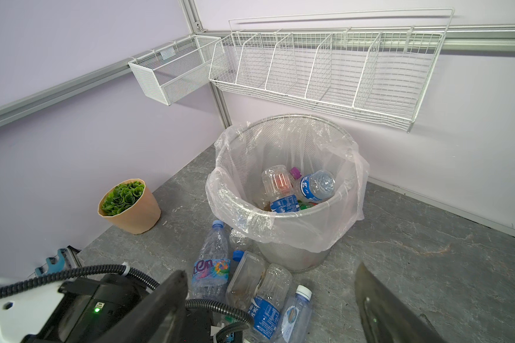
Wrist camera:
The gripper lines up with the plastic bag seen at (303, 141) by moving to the right.
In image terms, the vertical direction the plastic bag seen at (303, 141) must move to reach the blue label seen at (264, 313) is down.
